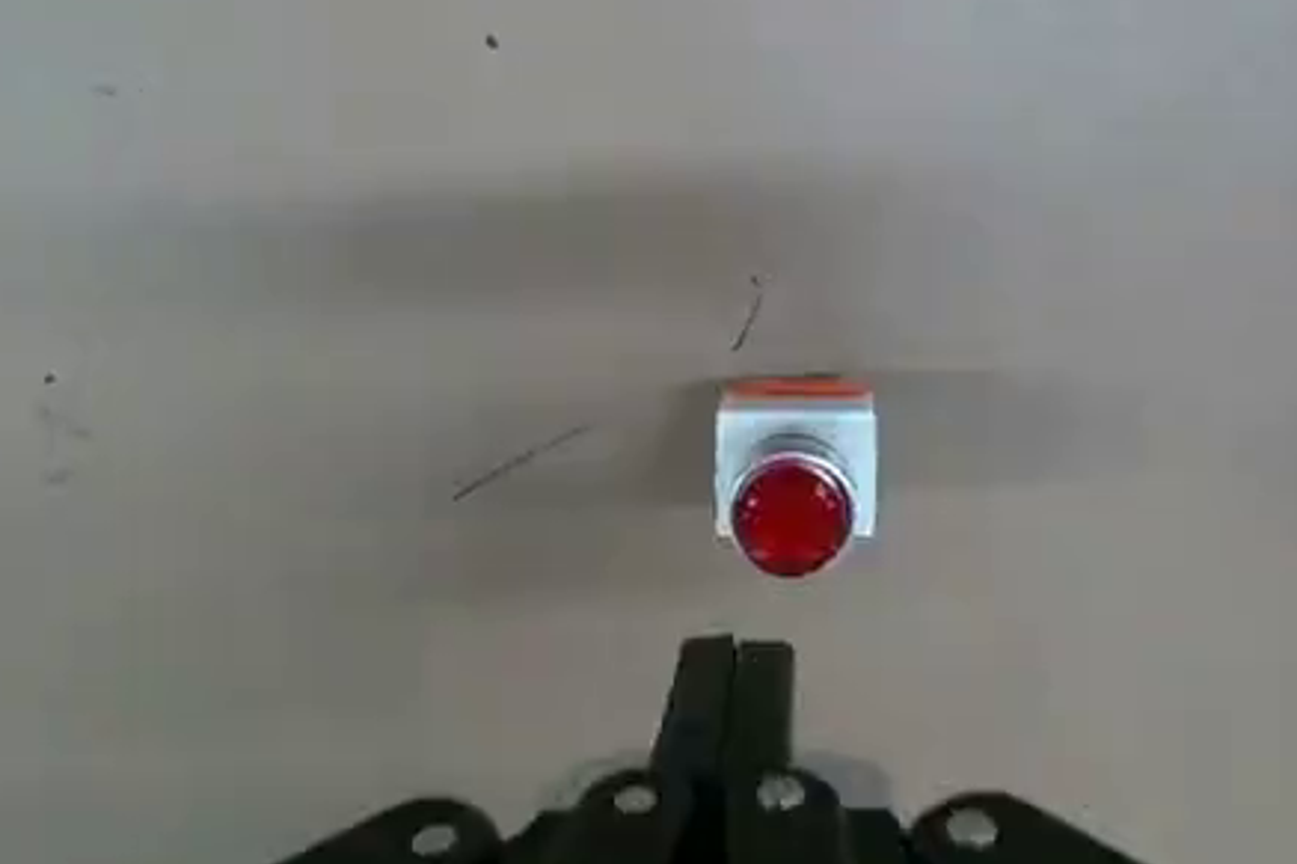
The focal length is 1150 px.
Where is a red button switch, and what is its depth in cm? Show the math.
Location: (796, 482)
Edge pixels: (748, 558), (836, 470)
Span in pixels = √((836 − 748)² + (558 − 470)²) = 124 px
Physical span ≈ 2.5 cm
Depth = focal length × physical span / span in pixels = 1150 × 2.5 / 124 = 23.2 cm
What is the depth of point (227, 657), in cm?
32.4
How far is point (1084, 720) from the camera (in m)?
0.321
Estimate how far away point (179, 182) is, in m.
0.306
